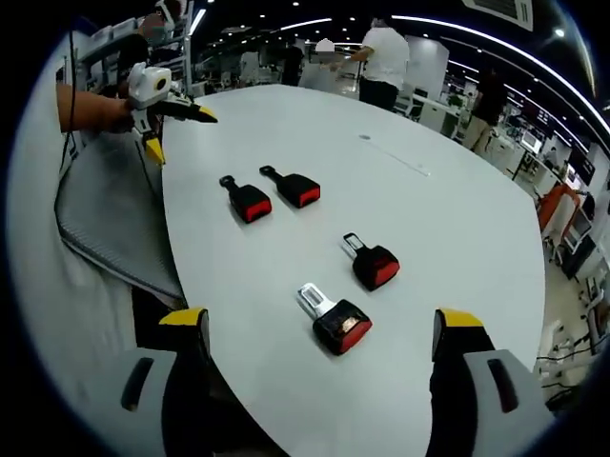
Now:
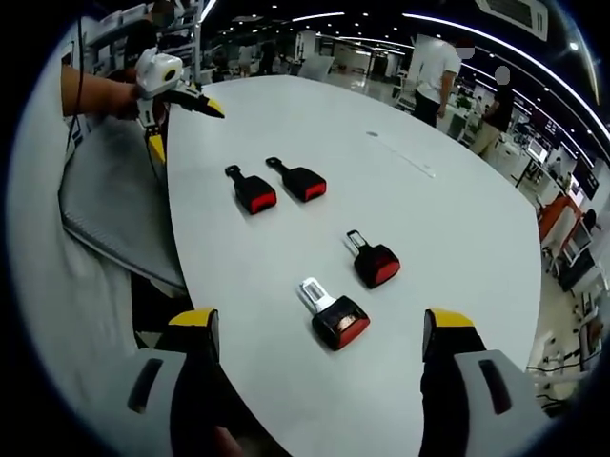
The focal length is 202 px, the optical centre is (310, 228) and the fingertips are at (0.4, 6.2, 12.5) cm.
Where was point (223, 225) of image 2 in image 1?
[219, 234]
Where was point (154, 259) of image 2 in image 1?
[153, 272]
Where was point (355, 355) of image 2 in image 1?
[358, 359]
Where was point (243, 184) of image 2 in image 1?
[237, 193]
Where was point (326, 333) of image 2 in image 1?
[327, 338]
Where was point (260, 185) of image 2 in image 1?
[255, 193]
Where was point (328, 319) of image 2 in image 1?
[328, 324]
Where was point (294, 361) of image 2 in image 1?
[296, 367]
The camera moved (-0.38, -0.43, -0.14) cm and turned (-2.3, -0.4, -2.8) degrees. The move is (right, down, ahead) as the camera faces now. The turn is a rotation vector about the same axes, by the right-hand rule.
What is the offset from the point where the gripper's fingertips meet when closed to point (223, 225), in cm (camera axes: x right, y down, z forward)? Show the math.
Match in image 1: (219, 234)
Lens distortion: small
With the camera's turn undone = (219, 234) rotated by (2.3, 0.4, 2.8) degrees = (221, 221)
Parallax in y = 221 - 225 = -4 px, too small to triangulate
Estimated depth: about 29.8 cm
Right of the camera: about -13.7 cm
Down from the camera: about -0.5 cm
Offset = (right, down, depth) - fingertips = (-13.7, -0.5, 29.8) - (0.4, 6.2, 12.5) = (-14.1, -6.7, 17.3) cm
Would the fingertips close on that exact spot? no
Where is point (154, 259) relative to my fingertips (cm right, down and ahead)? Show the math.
Match in image 1: (153, 272)
Lens distortion: too large to triangulate
Estimated depth: about 22.1 cm
Right of the camera: about -21.9 cm
Down from the camera: about 4.4 cm
Offset = (right, down, depth) - fingertips = (-21.9, 4.4, 22.1) - (0.4, 6.2, 12.5) = (-22.3, -1.8, 9.6) cm
Would the fingertips close on that exact spot? no
